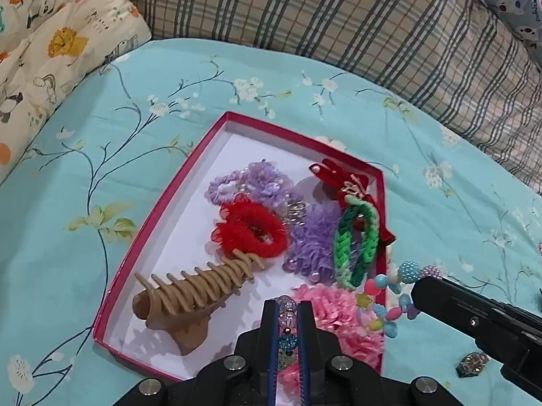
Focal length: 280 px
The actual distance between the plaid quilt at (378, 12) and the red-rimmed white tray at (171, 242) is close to 46.2 cm.
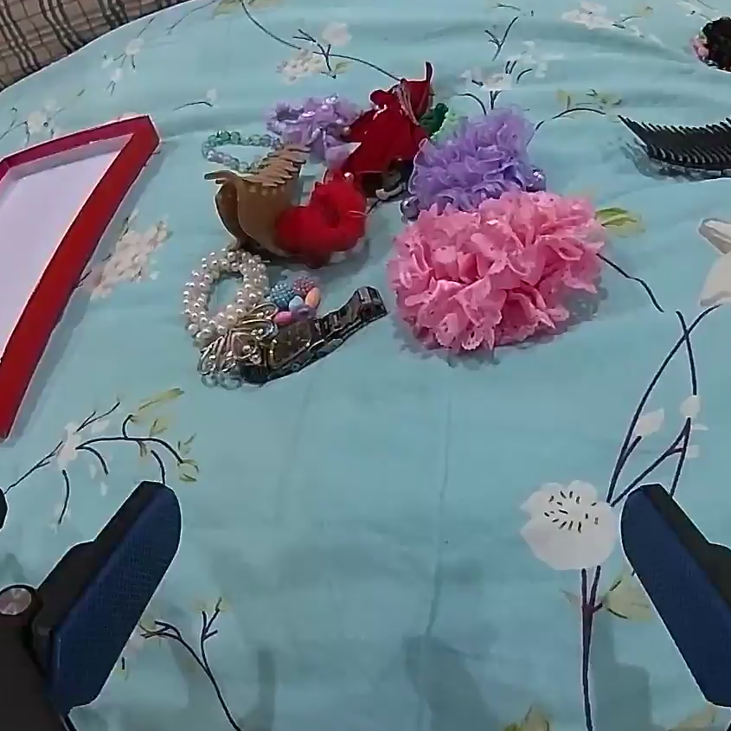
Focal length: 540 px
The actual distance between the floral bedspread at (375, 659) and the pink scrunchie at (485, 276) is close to 14.2 cm.
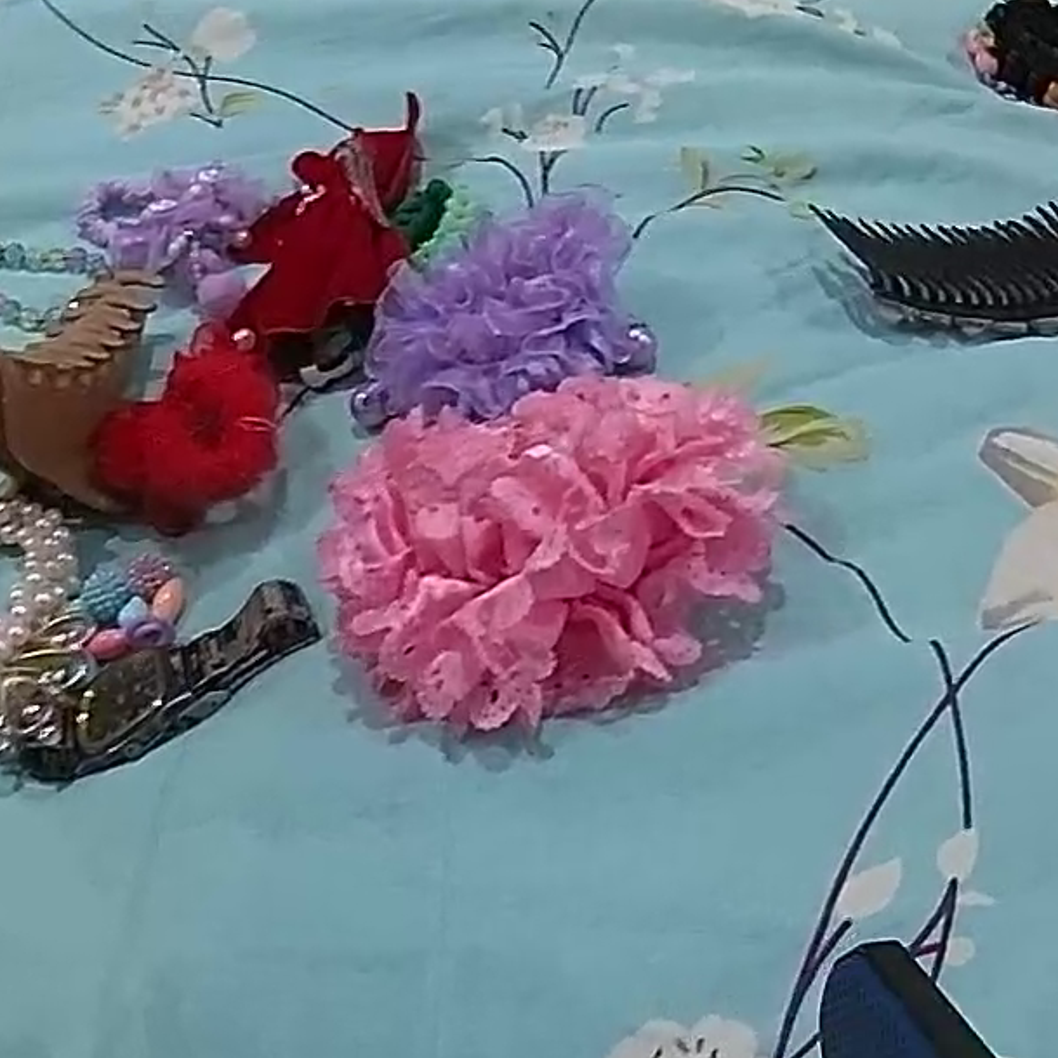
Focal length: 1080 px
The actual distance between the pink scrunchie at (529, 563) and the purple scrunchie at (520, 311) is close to 8.8 cm.
